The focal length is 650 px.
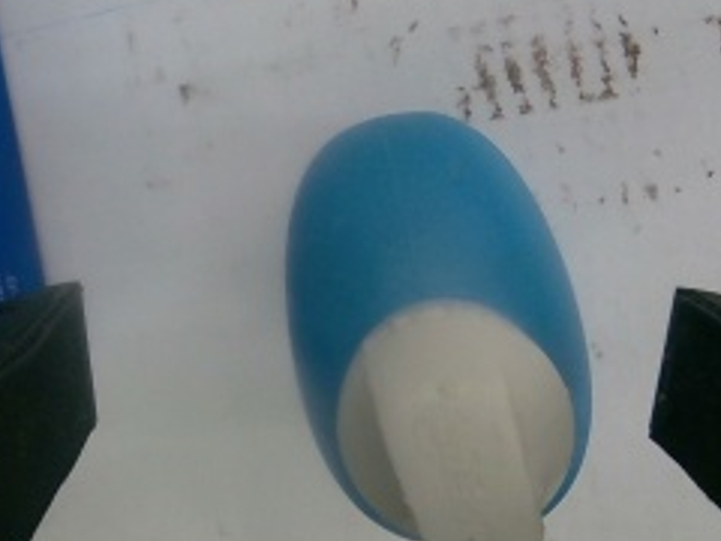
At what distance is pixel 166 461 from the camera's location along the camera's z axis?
293mm

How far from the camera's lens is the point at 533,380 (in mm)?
92

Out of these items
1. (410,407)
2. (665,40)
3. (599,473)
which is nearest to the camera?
(410,407)

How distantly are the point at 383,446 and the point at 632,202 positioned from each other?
0.217 meters

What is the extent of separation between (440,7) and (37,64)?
17.5 cm

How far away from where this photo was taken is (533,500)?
8.5 cm

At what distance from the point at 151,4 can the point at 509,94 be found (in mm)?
154

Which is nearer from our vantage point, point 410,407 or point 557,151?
point 410,407

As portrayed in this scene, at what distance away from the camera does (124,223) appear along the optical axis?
0.281 meters

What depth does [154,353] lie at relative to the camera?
0.287 metres

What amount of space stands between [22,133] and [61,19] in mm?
53

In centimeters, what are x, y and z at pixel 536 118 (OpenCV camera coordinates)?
(7.0, -6.1, 26.9)

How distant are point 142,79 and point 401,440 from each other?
0.780ft

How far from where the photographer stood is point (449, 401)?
0.276 ft

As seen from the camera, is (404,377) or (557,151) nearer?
(404,377)

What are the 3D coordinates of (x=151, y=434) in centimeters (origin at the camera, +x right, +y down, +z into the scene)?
(-9.6, 7.5, 29.2)

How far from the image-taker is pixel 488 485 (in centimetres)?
8.2

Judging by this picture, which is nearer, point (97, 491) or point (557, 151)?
point (557, 151)

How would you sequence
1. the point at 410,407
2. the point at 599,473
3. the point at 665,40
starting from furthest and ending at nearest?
the point at 599,473 > the point at 665,40 > the point at 410,407

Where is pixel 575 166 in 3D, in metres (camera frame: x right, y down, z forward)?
(0.086, -0.042, 0.271)

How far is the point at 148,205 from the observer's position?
280 millimetres

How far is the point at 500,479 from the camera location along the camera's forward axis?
3.25 inches

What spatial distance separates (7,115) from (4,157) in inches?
0.81
